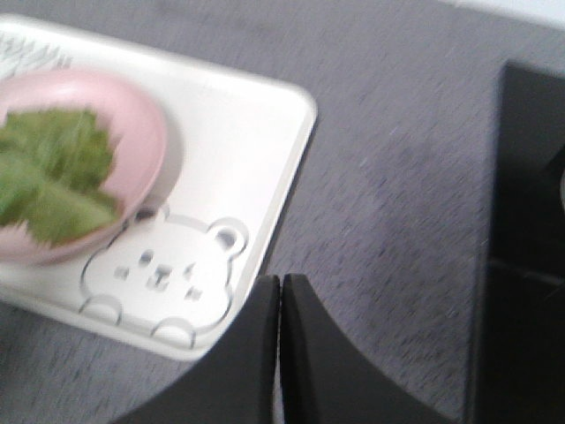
the leaf at [53, 172] camera range: 34.7 centimetres.
the dark panel at [521, 248] camera range: 34.7 centimetres.
the point at [367, 72] camera range: 46.9 centimetres.
